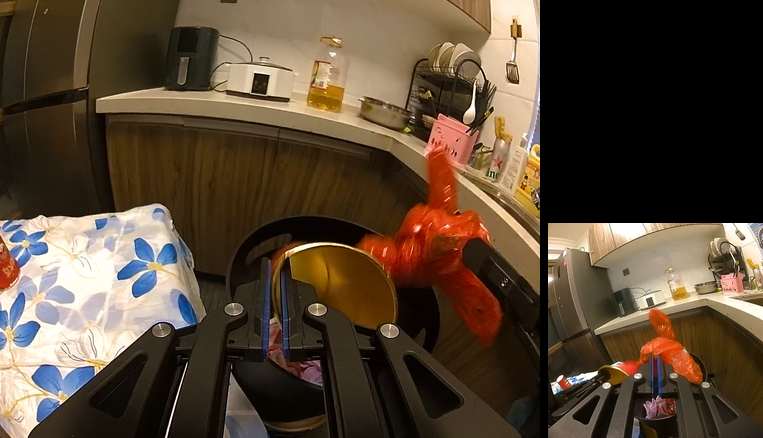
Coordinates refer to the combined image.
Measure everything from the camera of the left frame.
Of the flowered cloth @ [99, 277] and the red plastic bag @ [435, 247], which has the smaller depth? The red plastic bag.
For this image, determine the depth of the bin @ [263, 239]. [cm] Approximately 27.0 cm.
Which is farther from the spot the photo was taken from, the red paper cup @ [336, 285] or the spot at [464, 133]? The spot at [464, 133].
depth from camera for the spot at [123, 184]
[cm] Approximately 74.6 cm.
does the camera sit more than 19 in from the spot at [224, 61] Yes.
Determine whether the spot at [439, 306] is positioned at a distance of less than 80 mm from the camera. No.
